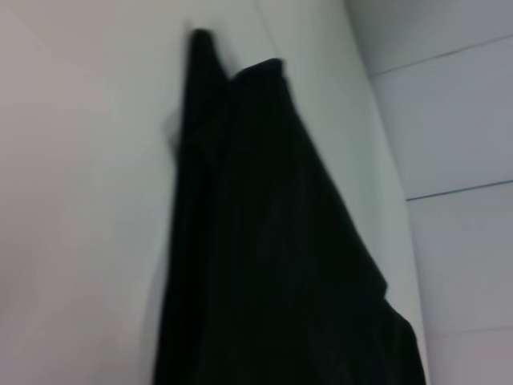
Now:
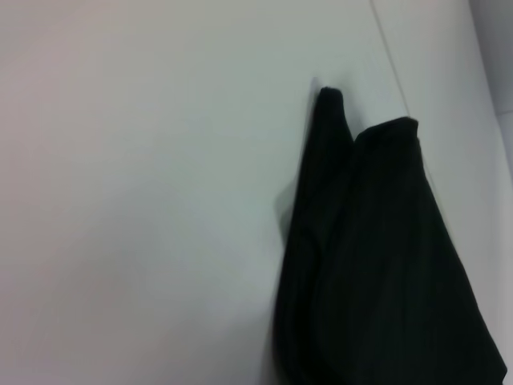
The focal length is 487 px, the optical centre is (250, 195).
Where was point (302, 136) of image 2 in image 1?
[181, 71]
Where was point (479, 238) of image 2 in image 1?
[358, 181]
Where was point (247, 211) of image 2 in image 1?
[135, 128]
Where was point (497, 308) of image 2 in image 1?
[379, 242]
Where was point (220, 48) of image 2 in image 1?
out of view
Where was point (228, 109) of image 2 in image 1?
[106, 36]
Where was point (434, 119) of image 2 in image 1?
[308, 73]
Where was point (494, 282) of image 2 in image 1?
[374, 220]
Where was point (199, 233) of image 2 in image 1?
[91, 141]
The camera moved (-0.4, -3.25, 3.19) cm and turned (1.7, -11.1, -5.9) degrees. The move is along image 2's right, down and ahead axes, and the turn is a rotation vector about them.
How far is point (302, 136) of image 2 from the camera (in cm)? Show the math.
Match in image 1: (181, 71)
Lens distortion: small
Corrected for the turn = (181, 71) rotated by (-1.7, 11.1, 5.9) degrees = (288, 85)
Parallax in y = 85 - 136 = -51 px
Pixels from centre = 85 - 195 = -110 px
Depth = (focal length * move down - pixels from centre * move ahead) / parallax = (487 * (-3.25) - (-110) * 3.19) / (-51) = (-1582.75 - (-350.9)) / (-51) = -1231.85 / (-51) = 24.2 cm
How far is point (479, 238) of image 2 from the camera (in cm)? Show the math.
Match in image 1: (358, 181)
Lens distortion: small
Corrected for the turn = (358, 181) rotated by (-1.7, 11.1, 5.9) degrees = (463, 212)
Parallax in y = 212 - 238 = -26 px
Pixels from centre = 212 - 195 = 17 px
Depth = (focal length * move down - pixels from centre * move ahead) / parallax = (487 * (-3.25) - 17 * 3.19) / (-26) = (-1582.75 - 54.23) / (-26) = -1636.98 / (-26) = 63.0 cm
